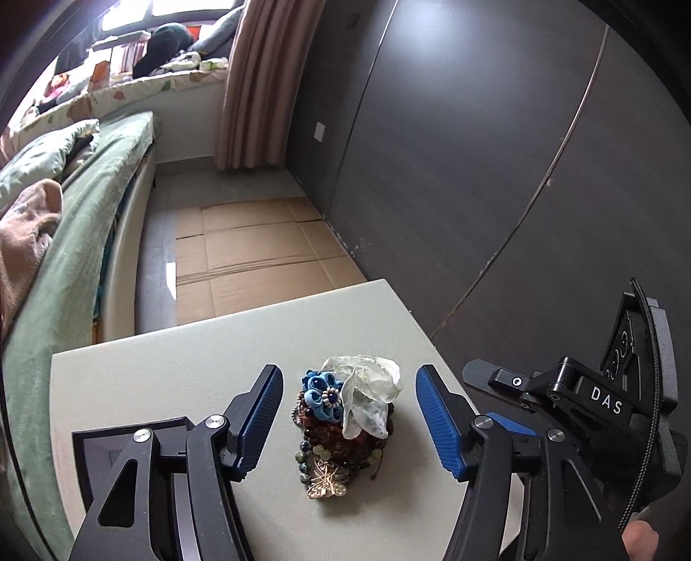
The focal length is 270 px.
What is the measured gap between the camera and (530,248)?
1.511ft

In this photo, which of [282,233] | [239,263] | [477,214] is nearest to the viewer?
[477,214]

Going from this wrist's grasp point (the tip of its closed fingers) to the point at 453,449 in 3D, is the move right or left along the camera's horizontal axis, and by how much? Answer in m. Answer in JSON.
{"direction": "right", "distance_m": 0.034}

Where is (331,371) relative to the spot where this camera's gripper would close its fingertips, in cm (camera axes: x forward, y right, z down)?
(8.6, -1.3, 2.5)

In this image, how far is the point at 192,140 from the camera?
114.6cm

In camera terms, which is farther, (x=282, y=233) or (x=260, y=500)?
(x=282, y=233)

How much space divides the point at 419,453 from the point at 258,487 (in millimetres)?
146

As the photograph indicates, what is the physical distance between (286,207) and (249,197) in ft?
0.709

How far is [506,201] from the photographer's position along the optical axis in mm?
484

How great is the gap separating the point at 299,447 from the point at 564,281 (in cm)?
54.6

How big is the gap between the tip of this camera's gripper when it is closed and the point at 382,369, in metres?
0.081

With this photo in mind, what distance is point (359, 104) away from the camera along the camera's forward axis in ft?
2.659

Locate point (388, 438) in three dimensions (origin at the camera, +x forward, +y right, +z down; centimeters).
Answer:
(21.9, 3.7, 12.7)

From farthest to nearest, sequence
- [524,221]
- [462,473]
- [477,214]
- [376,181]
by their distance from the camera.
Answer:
1. [376,181]
2. [477,214]
3. [524,221]
4. [462,473]

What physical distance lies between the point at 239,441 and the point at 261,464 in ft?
0.477

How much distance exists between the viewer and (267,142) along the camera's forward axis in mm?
1312

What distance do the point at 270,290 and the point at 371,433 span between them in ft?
2.513

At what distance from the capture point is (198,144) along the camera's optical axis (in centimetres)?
118.8

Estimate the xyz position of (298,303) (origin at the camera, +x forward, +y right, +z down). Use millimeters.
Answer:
(294, -55, 4)

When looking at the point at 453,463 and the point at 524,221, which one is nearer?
the point at 453,463

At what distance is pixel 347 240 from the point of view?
1092 millimetres

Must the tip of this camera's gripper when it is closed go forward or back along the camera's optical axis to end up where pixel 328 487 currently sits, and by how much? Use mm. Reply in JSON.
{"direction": "forward", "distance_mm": 40}

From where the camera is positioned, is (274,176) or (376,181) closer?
(376,181)

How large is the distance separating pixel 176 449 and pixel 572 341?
2.046ft

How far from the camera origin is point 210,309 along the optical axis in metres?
0.761

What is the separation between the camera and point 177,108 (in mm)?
933

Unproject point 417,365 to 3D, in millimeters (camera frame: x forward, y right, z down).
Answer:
(278, 77, 72)
